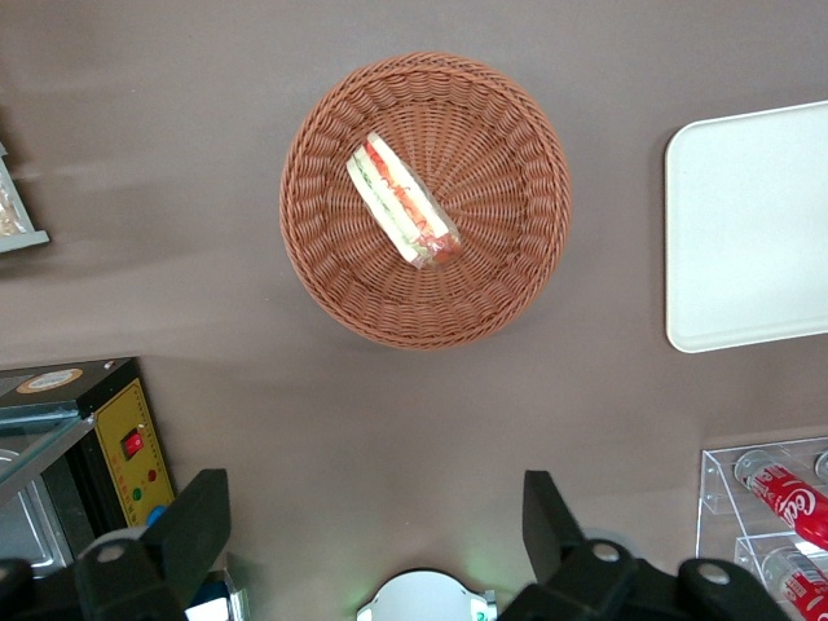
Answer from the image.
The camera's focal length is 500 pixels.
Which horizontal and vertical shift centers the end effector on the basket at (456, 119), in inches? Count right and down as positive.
2, -8
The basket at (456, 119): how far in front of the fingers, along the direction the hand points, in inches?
15
